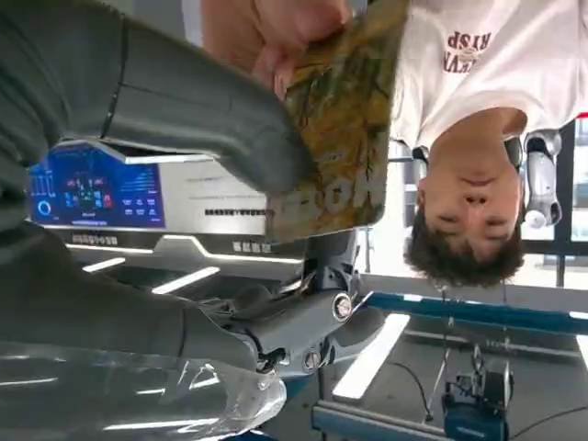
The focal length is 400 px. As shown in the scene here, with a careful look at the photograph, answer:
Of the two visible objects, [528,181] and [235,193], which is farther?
[235,193]

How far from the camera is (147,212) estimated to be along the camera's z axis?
23.116 feet

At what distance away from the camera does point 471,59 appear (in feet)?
2.14

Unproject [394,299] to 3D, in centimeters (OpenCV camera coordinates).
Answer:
(107.4, 84.8, 421.1)

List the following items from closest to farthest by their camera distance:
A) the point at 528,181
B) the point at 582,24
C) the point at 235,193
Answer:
1. the point at 582,24
2. the point at 528,181
3. the point at 235,193

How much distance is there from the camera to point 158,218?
698.0 cm

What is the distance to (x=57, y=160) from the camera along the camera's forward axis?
7.68m

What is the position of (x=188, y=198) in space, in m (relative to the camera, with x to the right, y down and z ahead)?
(-1.765, -0.363, 6.731)

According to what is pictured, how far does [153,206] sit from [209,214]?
3.612ft

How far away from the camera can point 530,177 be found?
155.2 centimetres

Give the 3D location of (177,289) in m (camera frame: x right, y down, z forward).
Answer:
(-1.788, 1.071, 6.154)

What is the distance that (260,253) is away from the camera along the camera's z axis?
639.6 centimetres

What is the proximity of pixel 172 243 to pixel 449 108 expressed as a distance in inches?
268.00

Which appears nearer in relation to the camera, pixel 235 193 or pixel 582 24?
pixel 582 24

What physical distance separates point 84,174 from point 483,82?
801.2 centimetres

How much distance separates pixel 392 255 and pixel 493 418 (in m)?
4.60

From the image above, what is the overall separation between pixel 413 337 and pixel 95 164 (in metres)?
6.30

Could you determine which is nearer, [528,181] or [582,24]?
[582,24]

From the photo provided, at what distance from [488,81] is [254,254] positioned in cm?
590.4

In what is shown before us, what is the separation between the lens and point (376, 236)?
20.909ft

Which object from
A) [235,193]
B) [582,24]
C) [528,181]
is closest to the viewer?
[582,24]

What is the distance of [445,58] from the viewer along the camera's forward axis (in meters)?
0.65

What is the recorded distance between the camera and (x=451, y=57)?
65.1 centimetres
